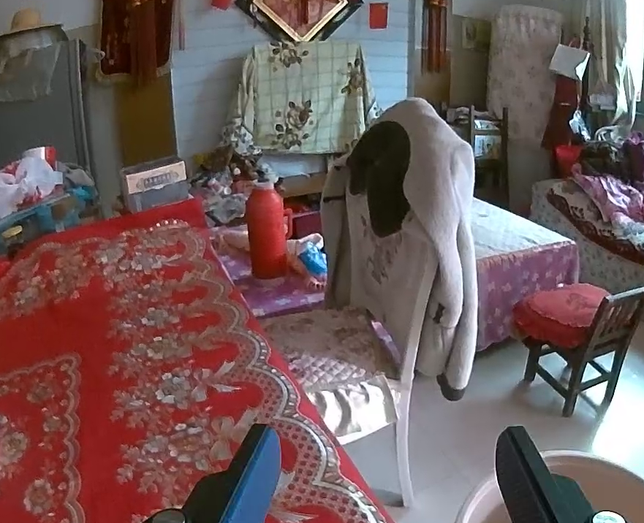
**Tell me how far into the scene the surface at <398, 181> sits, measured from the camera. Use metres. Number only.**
0.86

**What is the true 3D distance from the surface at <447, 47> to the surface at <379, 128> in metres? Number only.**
2.79

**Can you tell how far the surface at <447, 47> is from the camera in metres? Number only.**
3.24

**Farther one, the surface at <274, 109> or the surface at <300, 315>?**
surface at <274, 109>

